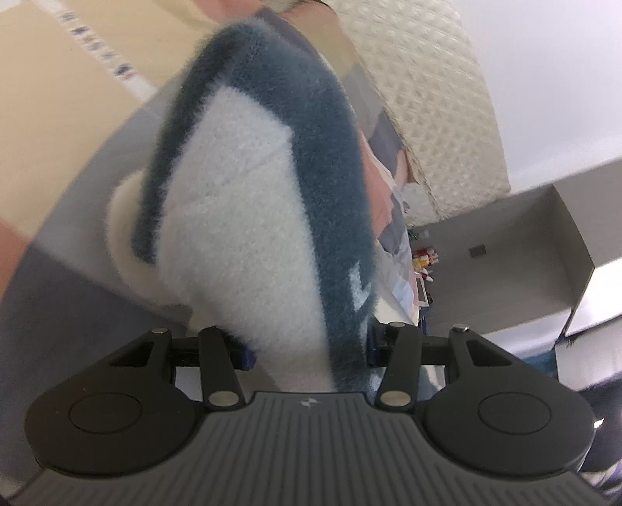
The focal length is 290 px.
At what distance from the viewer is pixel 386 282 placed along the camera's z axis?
2.475ft

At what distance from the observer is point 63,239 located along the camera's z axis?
0.153m

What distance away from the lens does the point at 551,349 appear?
4.950 feet

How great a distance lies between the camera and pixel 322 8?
60.6cm

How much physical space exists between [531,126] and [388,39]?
28.35 inches

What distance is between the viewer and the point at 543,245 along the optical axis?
4.069 ft

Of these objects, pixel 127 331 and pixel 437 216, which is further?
pixel 437 216

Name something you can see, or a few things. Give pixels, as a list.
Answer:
- garment (248, 218)

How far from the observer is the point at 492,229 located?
1.293 m

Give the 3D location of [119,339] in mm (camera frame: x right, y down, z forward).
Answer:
(-144, 69, 174)

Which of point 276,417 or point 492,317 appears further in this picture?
point 492,317

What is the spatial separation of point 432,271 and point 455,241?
272mm

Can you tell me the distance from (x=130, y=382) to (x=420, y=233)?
4.659ft

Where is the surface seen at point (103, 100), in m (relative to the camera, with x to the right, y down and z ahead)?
(-0.196, -0.136, 0.194)

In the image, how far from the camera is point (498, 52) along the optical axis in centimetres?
70.8

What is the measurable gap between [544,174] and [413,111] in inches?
31.55

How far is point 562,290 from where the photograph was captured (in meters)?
1.060

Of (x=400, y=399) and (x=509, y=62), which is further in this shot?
(x=509, y=62)
